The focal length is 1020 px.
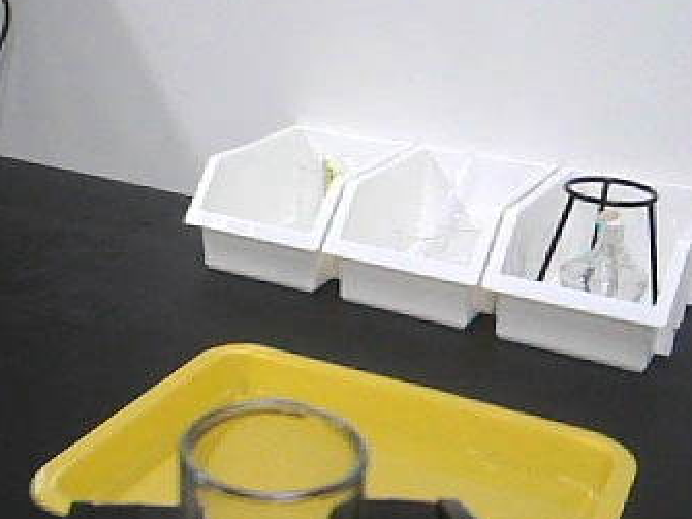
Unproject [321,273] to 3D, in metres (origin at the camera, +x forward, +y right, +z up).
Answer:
(1.020, -0.025, -0.014)

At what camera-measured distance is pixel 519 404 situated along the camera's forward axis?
0.825m

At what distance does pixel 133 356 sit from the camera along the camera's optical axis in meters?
0.858

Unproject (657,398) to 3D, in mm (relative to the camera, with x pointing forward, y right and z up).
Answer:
(852, 252, -113)

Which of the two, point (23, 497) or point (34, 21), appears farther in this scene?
point (34, 21)

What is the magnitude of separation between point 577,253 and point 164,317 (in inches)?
15.31

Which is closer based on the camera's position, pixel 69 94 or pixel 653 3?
pixel 653 3

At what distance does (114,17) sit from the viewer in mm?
1288

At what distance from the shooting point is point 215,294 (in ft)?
3.285

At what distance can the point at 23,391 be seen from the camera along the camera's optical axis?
0.787 metres

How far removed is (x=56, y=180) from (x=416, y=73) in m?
0.512

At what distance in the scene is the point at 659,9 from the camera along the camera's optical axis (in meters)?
1.014

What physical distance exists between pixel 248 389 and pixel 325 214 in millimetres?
245

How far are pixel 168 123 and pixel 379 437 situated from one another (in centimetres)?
67.3

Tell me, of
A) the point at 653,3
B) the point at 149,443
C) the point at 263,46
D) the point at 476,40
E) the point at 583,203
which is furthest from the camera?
the point at 263,46

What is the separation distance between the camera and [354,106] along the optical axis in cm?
118.0

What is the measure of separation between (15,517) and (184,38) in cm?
75.8

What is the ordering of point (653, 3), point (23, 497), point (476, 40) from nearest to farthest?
1. point (23, 497)
2. point (653, 3)
3. point (476, 40)

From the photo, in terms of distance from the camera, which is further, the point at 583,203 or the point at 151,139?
the point at 151,139

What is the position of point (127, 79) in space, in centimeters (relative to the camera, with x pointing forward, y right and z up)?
(130.7, -28.2, 23.2)

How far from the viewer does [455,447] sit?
74.4cm

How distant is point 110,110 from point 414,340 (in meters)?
0.610

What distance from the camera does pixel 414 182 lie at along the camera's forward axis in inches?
43.96
